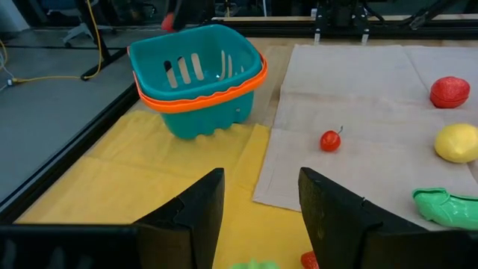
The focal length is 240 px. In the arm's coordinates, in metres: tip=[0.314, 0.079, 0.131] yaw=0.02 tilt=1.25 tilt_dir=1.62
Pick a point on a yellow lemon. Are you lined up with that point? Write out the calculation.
Yellow lemon: pixel (457, 138)
Where the gripper would land if lowered vertically: below the picture
Error right in the picture ~ 0.216 m
Error up in the picture ~ 0.128 m
Picture right, in the arm's axes = (cos(yaw), sin(yaw)) = (cos(0.02), sin(0.02)) = (1.000, 0.020)
Picture up, in the arm's axes = (-sin(yaw), cos(yaw)) = (-0.020, 1.000)
Move = error right * picture right + error up * picture up = 0.216 * (1.000, 0.020) + 0.128 * (-0.020, 1.000) = (0.213, 0.132) m
Target = tip + move = (0.314, 0.079) + (0.213, 0.132) = (0.527, 0.211) m
Distance to move = sqrt(0.213**2 + 0.132**2) = 0.251 m
Lined up (within 0.02 m)? 0.251 >= 0.02, so no
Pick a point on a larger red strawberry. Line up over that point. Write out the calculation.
Larger red strawberry: pixel (450, 88)
Where the gripper would land if lowered vertically: below the picture
Error right in the picture ~ 0.269 m
Error up in the picture ~ 0.224 m
Picture right, in the arm's axes = (cos(yaw), sin(yaw)) = (cos(0.02), sin(0.02)) = (1.000, 0.020)
Picture up, in the arm's axes = (-sin(yaw), cos(yaw)) = (-0.020, 1.000)
Move = error right * picture right + error up * picture up = 0.269 * (1.000, 0.020) + 0.224 * (-0.020, 1.000) = (0.265, 0.229) m
Target = tip + move = (0.314, 0.079) + (0.265, 0.229) = (0.579, 0.308) m
Distance to move = sqrt(0.265**2 + 0.229**2) = 0.350 m
Already lined up (within 0.02 m)? 0.350 >= 0.02, so no
